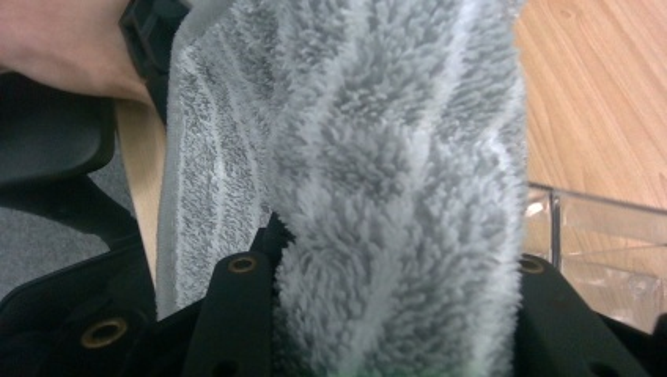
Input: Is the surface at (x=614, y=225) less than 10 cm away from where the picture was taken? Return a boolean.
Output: False
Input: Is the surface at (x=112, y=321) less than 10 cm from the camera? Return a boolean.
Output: True
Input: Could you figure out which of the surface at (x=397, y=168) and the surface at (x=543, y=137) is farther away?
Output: The surface at (x=543, y=137) sits farther back.
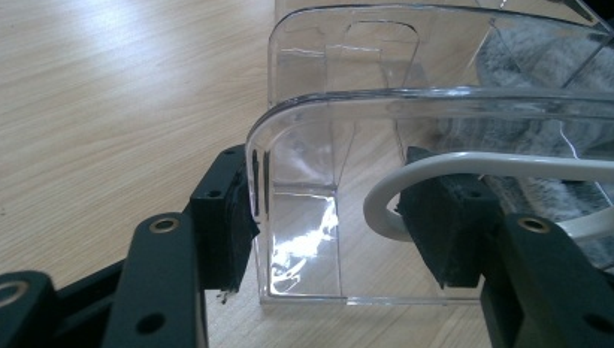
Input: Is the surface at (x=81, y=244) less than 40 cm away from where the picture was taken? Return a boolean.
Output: True
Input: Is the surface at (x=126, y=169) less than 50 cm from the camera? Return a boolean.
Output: True
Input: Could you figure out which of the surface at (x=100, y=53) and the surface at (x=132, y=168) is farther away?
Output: The surface at (x=100, y=53) sits farther back.
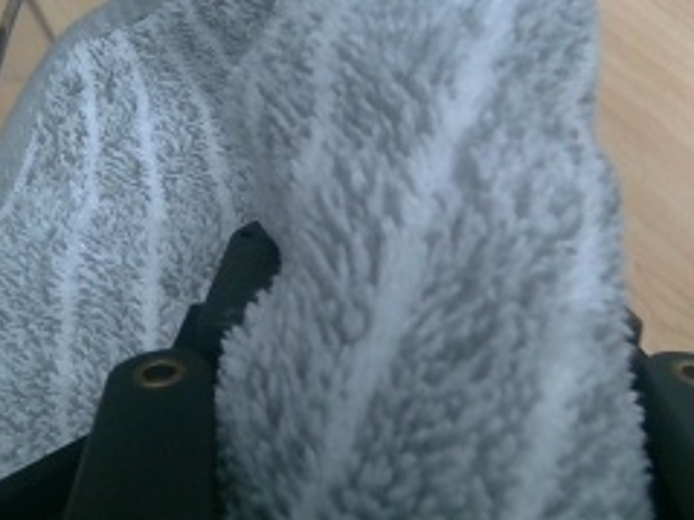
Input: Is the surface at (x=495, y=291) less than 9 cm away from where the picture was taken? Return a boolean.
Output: True
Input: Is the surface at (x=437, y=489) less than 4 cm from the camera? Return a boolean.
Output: False
